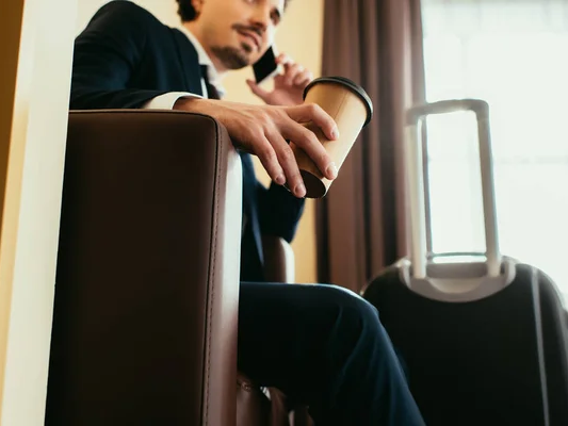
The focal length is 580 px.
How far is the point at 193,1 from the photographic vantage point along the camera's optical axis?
1390mm

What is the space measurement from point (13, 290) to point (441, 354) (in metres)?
1.04

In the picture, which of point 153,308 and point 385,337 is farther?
point 385,337

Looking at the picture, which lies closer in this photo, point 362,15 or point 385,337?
point 385,337

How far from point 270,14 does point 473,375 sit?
93 centimetres

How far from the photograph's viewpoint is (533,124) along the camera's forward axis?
259cm

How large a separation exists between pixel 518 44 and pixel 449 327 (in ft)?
6.01

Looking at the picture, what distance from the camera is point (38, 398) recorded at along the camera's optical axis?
1.73ft

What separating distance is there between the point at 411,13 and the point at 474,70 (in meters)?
0.39

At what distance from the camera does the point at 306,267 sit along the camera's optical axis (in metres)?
2.52

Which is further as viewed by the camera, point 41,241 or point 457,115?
point 457,115

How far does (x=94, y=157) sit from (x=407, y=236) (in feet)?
6.39

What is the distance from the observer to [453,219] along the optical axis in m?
2.51

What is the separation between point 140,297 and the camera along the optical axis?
57 cm

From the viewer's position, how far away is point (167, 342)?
56cm

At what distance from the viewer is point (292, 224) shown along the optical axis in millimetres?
1365

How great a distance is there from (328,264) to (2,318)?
2049 mm

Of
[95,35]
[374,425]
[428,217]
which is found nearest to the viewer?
[374,425]

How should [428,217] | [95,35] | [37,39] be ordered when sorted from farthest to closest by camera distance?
[428,217]
[95,35]
[37,39]

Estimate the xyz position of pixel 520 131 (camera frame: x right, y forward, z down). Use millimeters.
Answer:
(1055, 2585, -363)

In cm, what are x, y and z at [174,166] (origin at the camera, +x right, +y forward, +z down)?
(-11, 59, -5)

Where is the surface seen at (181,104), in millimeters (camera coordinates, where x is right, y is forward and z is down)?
(-129, 729, -136)

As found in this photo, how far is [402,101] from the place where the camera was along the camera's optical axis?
2.49 meters
